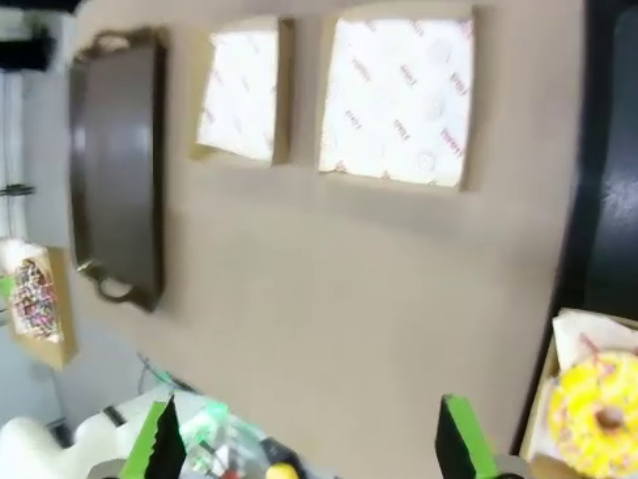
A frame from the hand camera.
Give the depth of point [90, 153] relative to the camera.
Somewhere near 28.2 inches.
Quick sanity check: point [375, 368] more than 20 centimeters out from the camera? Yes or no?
Yes
